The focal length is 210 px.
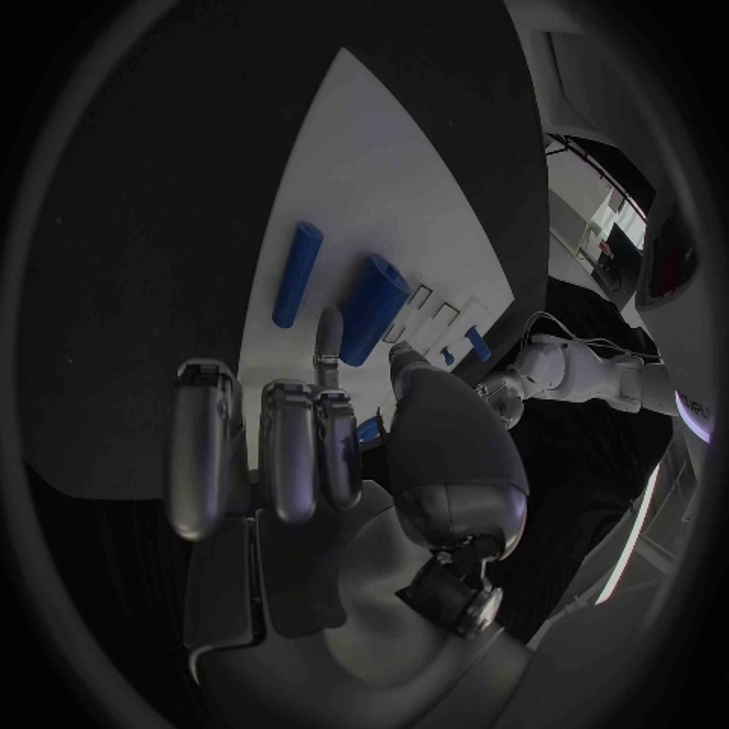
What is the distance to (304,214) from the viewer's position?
0.082 m

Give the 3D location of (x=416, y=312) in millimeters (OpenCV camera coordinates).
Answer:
(52, -38, 177)

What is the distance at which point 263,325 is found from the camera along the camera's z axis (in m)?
0.119

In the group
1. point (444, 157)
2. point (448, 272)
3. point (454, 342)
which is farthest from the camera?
point (454, 342)

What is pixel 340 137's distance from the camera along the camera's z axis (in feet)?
0.208

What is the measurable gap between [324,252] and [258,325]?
54 millimetres

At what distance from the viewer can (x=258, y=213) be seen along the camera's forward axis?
0.076 metres

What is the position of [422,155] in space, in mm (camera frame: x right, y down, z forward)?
(32, -85, 80)

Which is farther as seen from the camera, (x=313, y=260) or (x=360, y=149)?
(x=313, y=260)

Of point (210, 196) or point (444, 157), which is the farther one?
point (444, 157)

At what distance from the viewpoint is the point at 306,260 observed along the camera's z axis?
90 mm

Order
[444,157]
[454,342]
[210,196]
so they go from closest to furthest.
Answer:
1. [210,196]
2. [444,157]
3. [454,342]

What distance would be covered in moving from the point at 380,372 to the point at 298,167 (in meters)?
0.200

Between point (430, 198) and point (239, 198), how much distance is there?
100mm

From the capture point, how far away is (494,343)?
0.428 metres

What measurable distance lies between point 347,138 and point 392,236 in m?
0.054

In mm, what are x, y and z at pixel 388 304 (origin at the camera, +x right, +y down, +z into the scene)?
(17, -28, 118)

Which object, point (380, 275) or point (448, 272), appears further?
point (448, 272)

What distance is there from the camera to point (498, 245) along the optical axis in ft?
0.541

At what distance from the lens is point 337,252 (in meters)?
0.105

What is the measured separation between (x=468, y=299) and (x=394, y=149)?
0.180 metres

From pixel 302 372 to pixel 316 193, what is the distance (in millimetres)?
117

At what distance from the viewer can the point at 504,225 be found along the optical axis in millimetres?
147
